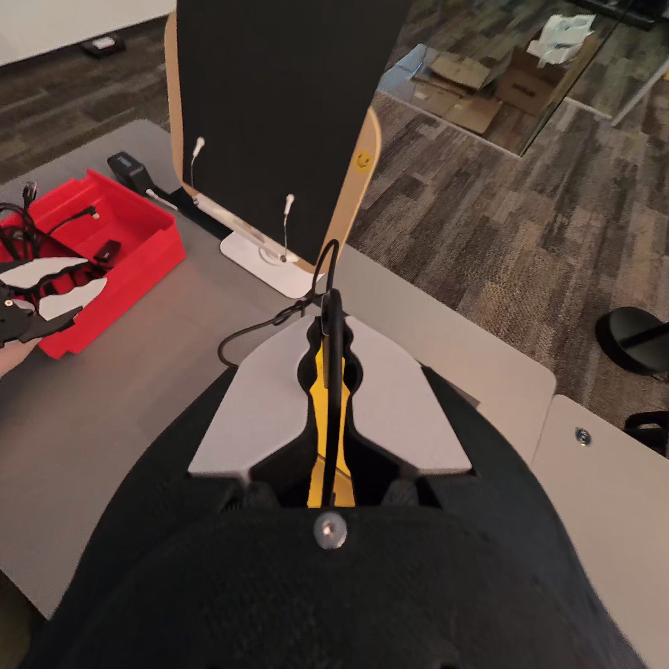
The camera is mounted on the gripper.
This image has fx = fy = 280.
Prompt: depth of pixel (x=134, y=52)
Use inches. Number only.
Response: 87.2

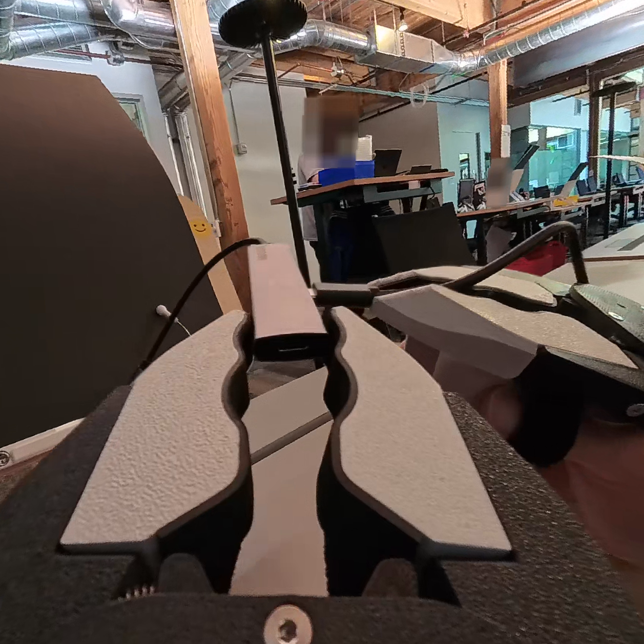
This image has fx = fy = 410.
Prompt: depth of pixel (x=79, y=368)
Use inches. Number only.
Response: 14.0

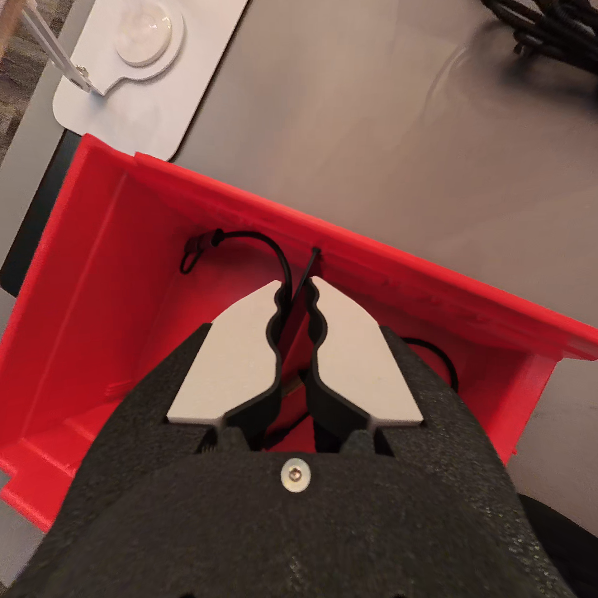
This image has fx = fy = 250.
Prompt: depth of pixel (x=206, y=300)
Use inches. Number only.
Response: 9.3

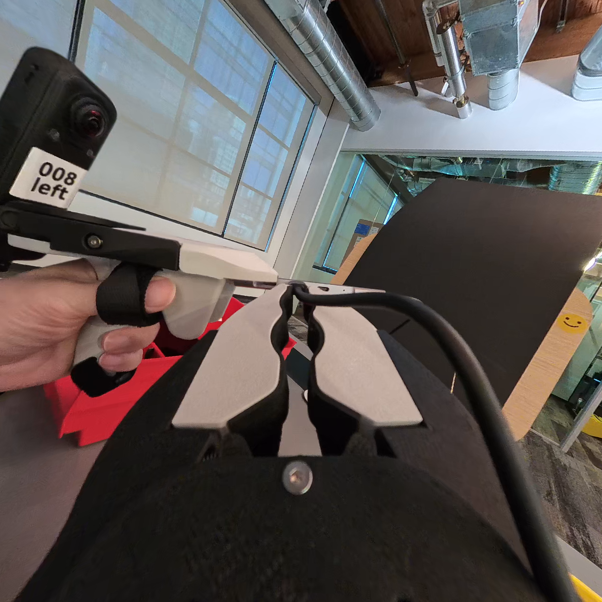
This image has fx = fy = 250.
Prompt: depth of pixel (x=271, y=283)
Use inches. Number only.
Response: 6.4

